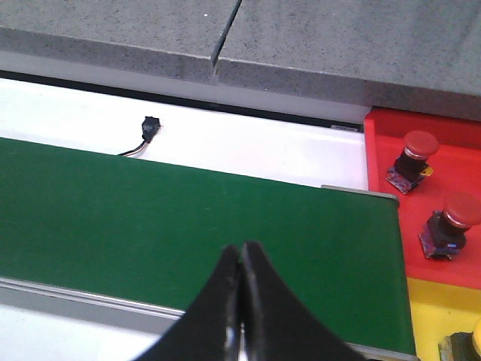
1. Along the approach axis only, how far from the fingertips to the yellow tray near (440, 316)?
Approx. 198 mm.
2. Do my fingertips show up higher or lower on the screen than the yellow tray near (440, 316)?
Higher.
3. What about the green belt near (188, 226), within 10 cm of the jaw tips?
Nope.
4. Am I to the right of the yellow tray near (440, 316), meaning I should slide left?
Nope.
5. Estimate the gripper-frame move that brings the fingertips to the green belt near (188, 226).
Left: 51 mm / down: 98 mm / forward: 208 mm.
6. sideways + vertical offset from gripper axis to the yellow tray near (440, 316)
Right: 195 mm / down: 191 mm.
